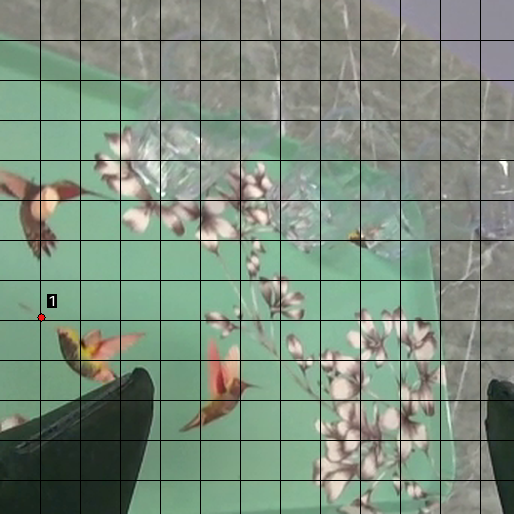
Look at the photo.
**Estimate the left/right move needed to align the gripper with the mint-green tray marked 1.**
174 mm to the left

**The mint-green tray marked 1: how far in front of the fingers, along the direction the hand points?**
approximately 140 mm

